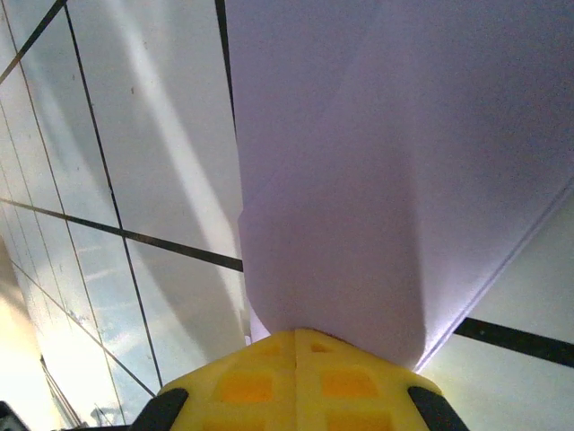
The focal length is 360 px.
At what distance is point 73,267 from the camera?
0.847 feet

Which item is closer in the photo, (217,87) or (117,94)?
(217,87)

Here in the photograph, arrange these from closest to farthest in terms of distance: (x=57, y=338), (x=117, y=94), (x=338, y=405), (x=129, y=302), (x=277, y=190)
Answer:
(x=338, y=405) → (x=277, y=190) → (x=117, y=94) → (x=129, y=302) → (x=57, y=338)

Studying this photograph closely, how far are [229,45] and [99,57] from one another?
0.08 meters

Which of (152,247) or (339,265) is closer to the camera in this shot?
(339,265)

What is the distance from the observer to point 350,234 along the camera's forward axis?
0.07 meters

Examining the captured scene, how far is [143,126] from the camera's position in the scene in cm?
12.3

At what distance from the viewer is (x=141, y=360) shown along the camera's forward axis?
0.663 feet

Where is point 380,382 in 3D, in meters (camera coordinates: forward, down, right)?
(0.065, 0.030, 0.017)

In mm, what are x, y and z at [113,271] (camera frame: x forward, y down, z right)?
(193, 29, -95)

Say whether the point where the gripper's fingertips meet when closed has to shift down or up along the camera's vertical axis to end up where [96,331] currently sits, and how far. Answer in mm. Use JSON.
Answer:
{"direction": "down", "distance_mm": 50}

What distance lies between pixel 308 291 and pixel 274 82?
48 mm

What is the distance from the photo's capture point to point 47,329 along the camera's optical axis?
18.18 inches

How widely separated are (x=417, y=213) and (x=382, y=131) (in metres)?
0.01

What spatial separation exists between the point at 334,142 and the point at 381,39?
0.063 ft

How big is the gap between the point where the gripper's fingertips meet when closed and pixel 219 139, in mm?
59

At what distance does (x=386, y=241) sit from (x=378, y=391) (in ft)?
0.09

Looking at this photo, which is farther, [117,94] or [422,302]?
[117,94]

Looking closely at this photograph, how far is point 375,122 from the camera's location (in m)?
0.06

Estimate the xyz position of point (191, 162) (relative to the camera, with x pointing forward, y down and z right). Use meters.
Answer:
(0.108, -0.017, -0.029)

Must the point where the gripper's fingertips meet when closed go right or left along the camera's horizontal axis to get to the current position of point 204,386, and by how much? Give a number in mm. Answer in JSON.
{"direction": "left", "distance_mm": 17}

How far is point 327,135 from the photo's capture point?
6.8cm

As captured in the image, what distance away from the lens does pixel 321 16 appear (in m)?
0.06

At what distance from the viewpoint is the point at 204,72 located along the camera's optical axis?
9.2 centimetres

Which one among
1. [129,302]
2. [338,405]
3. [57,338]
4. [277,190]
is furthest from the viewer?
[57,338]

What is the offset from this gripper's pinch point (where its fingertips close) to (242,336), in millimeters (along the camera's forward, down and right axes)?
(22, 4, -16)

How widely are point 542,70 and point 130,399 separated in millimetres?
285
